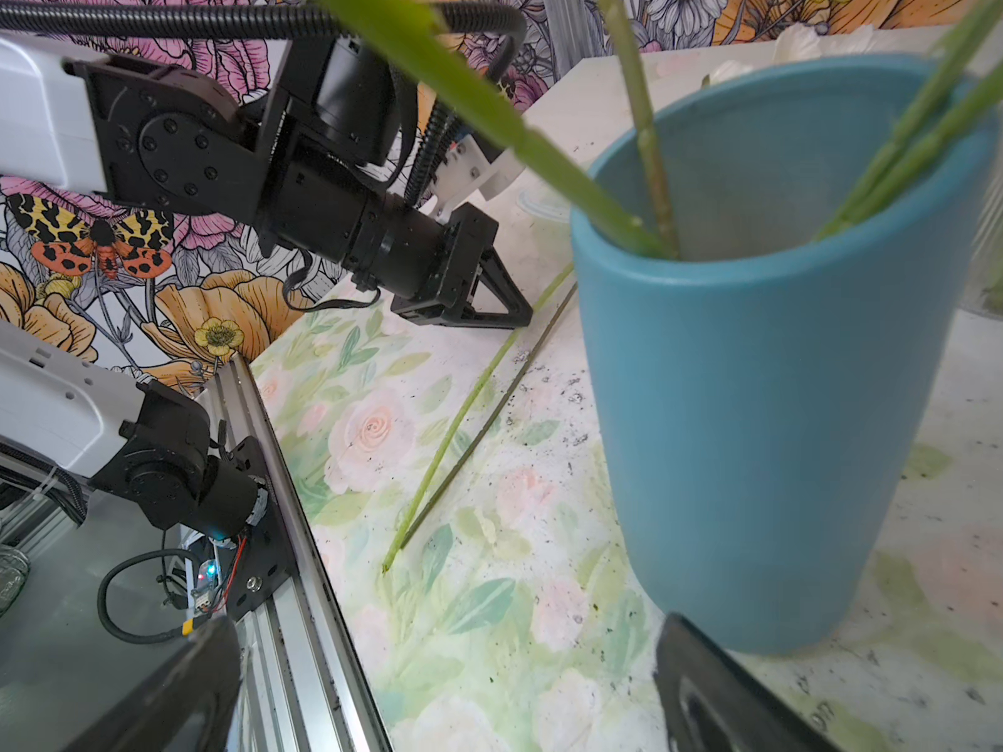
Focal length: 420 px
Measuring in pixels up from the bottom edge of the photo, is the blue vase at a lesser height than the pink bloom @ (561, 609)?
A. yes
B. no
B

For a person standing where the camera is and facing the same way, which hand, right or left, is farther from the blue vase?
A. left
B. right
A

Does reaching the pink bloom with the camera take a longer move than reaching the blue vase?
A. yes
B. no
A

